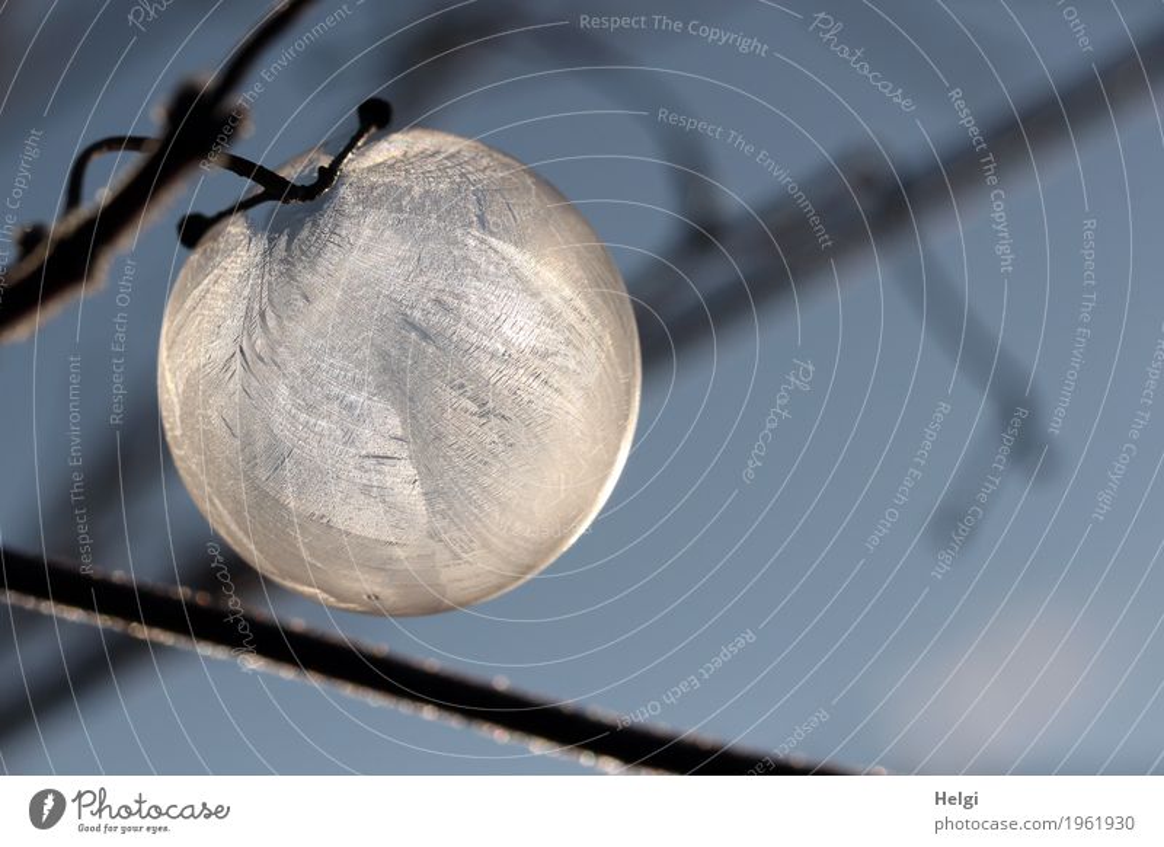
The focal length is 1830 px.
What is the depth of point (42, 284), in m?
0.157
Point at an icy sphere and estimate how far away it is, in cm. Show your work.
Pixel: (403, 379)
Endpoints: (194, 496), (608, 256)
Apparent size = √((608 - 194)² + (496 - 256)²) = 479 px
Actual size ≈ 3.4 cm
Distance from the camera = focal length × actual size / apparent size = 1830 × 3.4 / 479 = 13.0 cm
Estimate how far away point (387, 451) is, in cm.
12.8
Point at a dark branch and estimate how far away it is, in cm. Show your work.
Pixel: (281, 184)
Endpoints: (178, 235), (390, 118)
Apparent size = √((390 - 178)² + (235 - 118)²) = 242 px
Actual size ≈ 1.8 cm
Distance from the camera = focal length × actual size / apparent size = 1830 × 1.8 / 242 = 13.6 cm
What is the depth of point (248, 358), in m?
0.129
